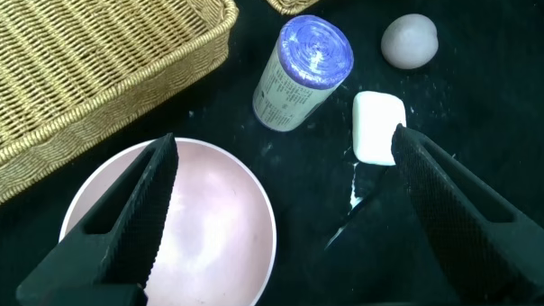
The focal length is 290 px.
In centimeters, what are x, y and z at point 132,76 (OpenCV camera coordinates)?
(-11.4, -6.2, 23.2)

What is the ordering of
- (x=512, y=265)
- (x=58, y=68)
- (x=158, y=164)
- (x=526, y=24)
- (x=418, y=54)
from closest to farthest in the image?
(x=512, y=265), (x=158, y=164), (x=58, y=68), (x=418, y=54), (x=526, y=24)

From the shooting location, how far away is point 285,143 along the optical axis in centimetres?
32.5

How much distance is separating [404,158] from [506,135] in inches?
15.85

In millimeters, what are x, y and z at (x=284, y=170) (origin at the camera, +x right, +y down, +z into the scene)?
(13, 19, 316)

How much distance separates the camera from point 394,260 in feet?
1.051

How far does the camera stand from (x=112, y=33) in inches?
11.80

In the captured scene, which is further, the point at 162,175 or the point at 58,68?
the point at 58,68

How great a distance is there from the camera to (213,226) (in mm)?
279

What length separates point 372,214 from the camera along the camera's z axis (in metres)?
0.328

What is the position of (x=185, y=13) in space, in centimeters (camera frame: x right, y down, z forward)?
(-10.0, -16.1, 32.9)

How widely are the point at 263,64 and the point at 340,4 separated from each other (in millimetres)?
153

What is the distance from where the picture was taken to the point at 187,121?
304 mm

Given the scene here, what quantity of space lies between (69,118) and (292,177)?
21.0cm

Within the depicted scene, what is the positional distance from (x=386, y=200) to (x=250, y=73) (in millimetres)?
214

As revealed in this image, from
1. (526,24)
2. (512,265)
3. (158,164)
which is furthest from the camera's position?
(526,24)

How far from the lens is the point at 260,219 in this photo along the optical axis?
242 millimetres

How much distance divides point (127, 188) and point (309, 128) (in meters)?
0.270

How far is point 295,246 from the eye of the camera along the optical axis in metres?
0.297

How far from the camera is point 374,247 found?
0.318 m

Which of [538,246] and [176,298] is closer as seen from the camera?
[538,246]

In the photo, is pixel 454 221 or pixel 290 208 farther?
pixel 290 208

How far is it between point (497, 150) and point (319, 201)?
0.886 feet
